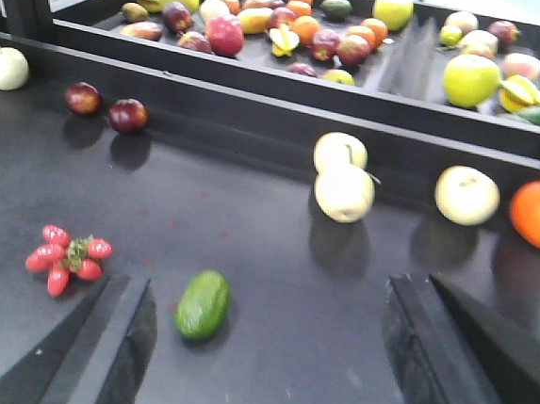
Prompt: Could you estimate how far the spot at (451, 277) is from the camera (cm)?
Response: The depth is 61.5cm.

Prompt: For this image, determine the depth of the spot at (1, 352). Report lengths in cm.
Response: Somewhere near 48.1cm.

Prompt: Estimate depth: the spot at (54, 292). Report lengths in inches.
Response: Approximately 20.7in.

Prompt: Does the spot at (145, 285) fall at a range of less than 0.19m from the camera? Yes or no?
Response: Yes

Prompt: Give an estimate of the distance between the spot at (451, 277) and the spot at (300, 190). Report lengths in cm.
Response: About 25.7cm, straight-line.

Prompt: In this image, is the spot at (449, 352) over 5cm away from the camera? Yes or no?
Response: Yes

